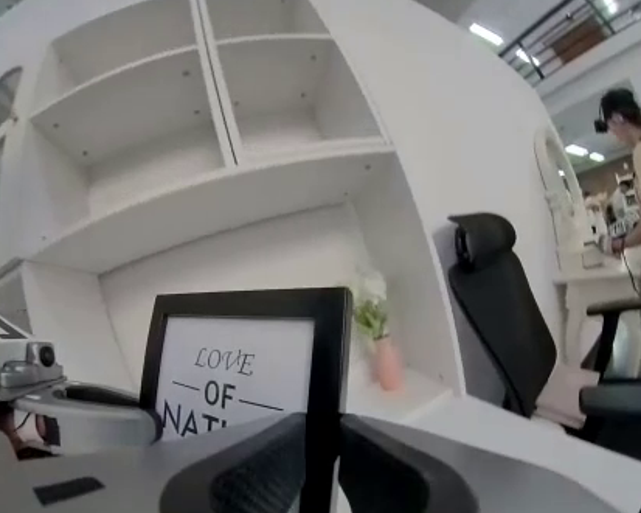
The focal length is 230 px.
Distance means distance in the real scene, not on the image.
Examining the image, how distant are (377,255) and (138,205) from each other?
0.516 m

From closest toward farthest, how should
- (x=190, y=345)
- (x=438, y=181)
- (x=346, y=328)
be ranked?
(x=346, y=328), (x=190, y=345), (x=438, y=181)

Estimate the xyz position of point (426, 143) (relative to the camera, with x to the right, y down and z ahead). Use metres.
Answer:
(0.373, -0.419, 0.798)

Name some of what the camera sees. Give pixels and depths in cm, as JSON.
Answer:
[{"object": "black office chair", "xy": [517, 316], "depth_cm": 60.2}]

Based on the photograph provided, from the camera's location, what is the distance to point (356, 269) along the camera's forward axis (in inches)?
25.23

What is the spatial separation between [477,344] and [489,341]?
0.791 ft

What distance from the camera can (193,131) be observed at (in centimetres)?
60.4

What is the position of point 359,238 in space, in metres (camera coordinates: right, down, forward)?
(0.108, -0.051, 0.662)

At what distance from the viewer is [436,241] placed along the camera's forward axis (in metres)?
0.722

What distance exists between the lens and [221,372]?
0.393ft

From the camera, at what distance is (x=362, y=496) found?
64 mm

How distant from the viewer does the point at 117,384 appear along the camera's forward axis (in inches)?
14.94

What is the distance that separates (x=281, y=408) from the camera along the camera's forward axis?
0.103 m

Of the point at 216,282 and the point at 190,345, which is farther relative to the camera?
the point at 216,282

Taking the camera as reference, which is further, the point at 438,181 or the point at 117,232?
the point at 438,181

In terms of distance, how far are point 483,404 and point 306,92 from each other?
2.841 feet

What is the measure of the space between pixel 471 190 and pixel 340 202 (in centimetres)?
54.7

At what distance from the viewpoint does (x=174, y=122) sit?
0.554 meters
